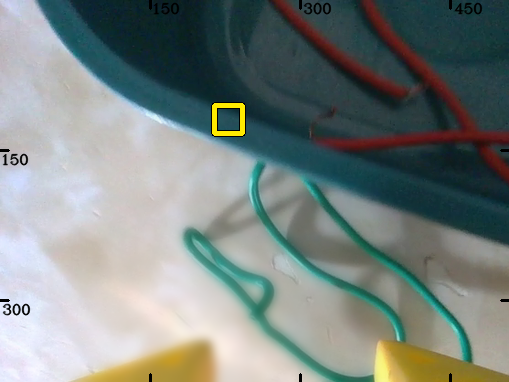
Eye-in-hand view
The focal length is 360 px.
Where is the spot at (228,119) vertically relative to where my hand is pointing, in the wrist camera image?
up: 0.062 m
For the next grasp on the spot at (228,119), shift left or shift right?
left
